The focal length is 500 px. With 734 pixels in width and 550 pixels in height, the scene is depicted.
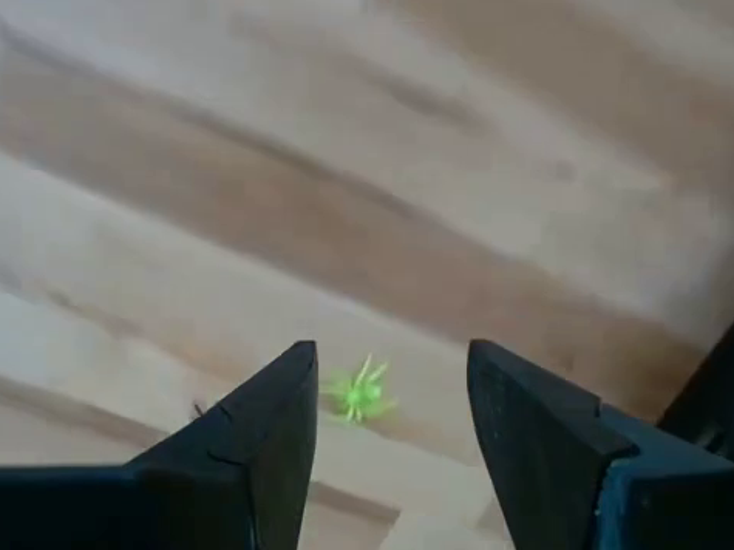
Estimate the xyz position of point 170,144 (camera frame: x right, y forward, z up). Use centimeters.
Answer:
(-7.0, 17.8, 4.7)

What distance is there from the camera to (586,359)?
0.735 ft

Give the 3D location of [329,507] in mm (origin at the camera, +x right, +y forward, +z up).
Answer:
(-18, 240, -111)

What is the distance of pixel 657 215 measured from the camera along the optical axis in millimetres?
204

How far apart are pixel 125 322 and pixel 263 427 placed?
0.512 feet

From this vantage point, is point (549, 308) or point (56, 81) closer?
point (56, 81)

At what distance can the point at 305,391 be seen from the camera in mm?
85

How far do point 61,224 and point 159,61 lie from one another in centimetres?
7.1

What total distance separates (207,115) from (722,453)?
248 millimetres

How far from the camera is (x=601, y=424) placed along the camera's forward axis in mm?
70

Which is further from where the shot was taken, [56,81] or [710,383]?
[710,383]

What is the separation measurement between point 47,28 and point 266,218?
9.5 cm

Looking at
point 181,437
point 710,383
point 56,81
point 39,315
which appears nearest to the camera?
point 181,437

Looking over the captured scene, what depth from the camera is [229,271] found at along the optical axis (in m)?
0.196

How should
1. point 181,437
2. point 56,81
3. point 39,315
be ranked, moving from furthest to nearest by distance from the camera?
point 39,315 → point 56,81 → point 181,437

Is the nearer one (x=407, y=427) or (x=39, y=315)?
(x=39, y=315)

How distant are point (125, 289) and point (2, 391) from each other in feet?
0.238

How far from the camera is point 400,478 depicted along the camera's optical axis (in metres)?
0.237

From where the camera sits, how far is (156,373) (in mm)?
208

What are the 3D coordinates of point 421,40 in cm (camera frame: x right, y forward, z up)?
(1.9, 17.4, 8.1)

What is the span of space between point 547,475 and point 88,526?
6.1 centimetres

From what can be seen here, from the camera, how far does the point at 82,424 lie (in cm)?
21.3

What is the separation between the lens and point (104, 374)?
0.206 meters
